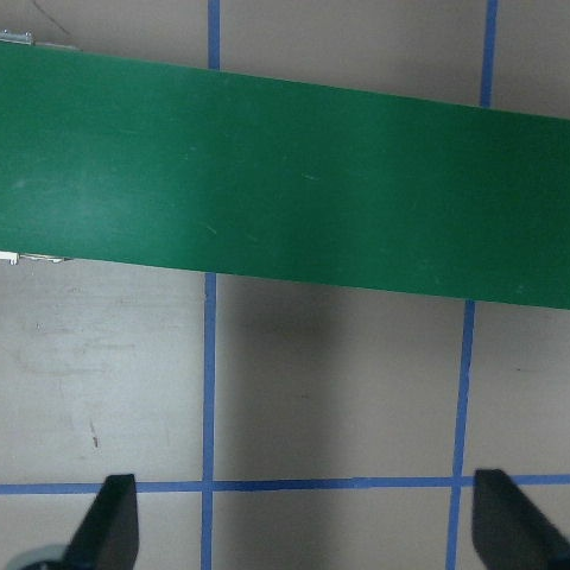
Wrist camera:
How far apart sideways are the gripper tips and the green conveyor belt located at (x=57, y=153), and in what direction in cm? Tell me briefly. Answer: That's 16.0 centimetres to the left.
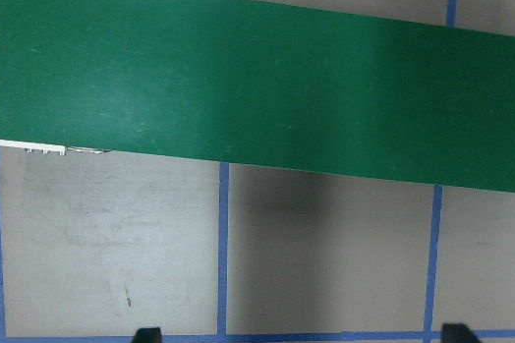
How far apart sideways are the gripper tips and the green conveyor belt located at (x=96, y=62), and in what direction in cm? Tell me briefly. Answer: That's 16.1 centimetres to the left.
